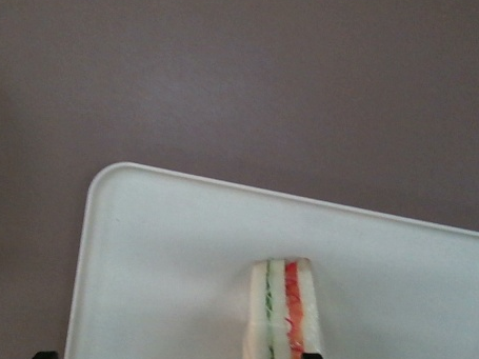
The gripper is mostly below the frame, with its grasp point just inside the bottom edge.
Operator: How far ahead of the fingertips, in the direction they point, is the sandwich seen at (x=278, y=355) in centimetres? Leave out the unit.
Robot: 11.3
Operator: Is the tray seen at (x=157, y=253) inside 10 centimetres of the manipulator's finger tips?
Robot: no
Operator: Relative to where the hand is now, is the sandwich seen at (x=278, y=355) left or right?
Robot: right
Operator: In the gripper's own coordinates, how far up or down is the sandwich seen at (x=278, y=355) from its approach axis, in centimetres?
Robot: down: 5.6
